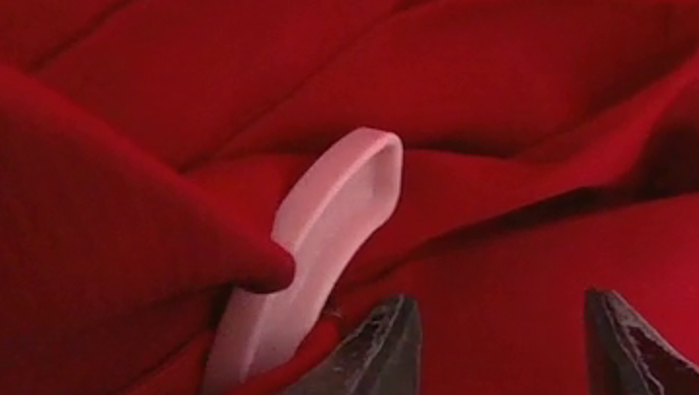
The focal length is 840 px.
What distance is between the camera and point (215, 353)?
19.1 centimetres

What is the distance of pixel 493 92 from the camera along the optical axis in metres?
0.22

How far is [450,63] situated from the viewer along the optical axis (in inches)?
8.54

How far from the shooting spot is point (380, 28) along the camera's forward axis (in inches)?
8.27

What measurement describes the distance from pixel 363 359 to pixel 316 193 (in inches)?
3.74

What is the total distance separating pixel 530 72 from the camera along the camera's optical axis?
22.5 centimetres

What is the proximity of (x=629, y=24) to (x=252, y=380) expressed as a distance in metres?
0.14

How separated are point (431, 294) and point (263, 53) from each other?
3.18 inches

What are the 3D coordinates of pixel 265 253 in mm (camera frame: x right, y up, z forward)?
(-17, -12, 188)

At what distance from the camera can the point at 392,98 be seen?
21.4 cm

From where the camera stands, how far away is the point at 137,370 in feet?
0.63

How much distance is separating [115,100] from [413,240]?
3.20 inches

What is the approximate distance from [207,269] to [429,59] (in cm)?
7.7

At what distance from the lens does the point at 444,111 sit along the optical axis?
0.22 meters

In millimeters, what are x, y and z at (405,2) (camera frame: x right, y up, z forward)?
(15, 49, 213)

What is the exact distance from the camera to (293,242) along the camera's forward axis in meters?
0.19

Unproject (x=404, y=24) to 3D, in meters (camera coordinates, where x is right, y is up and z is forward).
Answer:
(0.014, 0.043, 0.211)
